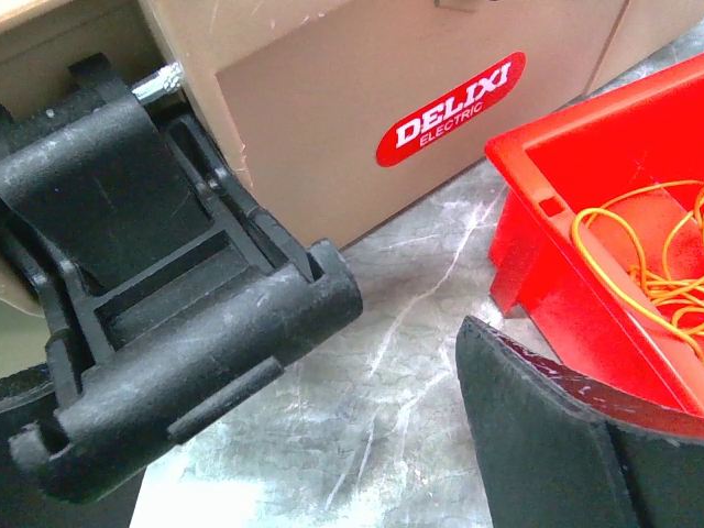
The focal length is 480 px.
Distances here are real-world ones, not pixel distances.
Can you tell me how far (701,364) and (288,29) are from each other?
0.134m

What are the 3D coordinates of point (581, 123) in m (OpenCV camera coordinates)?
(0.083, -0.051, 0.174)

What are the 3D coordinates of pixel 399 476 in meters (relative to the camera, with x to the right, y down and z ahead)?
(0.019, 0.087, 0.194)

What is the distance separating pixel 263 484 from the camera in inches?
7.70

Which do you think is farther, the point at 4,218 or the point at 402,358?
the point at 402,358

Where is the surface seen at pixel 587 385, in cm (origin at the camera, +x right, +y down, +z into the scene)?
(4.5, 2.3, 9.2)

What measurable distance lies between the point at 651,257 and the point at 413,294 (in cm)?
11.4

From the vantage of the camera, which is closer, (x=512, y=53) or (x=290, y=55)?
(x=290, y=55)

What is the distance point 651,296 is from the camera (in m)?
0.207

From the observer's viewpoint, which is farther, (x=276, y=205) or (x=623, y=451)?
(x=276, y=205)

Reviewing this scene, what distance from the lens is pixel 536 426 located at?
9.2 centimetres

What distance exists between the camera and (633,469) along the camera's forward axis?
0.205 feet

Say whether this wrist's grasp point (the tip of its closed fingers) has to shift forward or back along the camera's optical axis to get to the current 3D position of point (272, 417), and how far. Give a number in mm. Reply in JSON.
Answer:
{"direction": "forward", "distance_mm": 60}

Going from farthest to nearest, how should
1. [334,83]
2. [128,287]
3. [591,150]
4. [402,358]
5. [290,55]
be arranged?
[402,358] → [591,150] → [334,83] → [290,55] → [128,287]

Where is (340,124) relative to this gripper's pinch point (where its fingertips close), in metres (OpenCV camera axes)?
(0.007, -0.065, 0.009)

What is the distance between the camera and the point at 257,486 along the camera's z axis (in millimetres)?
195

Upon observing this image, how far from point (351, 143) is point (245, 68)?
6.4 cm

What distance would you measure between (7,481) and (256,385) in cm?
4.2

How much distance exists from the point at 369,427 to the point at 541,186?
11.9cm

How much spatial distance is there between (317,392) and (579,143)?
148 mm

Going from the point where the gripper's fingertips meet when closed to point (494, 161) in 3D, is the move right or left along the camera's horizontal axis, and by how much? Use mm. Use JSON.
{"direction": "right", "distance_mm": 62}

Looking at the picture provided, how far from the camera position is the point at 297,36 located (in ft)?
0.378

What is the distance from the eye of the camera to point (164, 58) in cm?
9.3

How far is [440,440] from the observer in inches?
7.84

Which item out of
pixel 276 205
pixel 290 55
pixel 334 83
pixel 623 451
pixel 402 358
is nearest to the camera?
pixel 623 451

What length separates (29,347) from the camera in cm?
14.3

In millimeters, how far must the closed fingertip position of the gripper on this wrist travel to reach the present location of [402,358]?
80
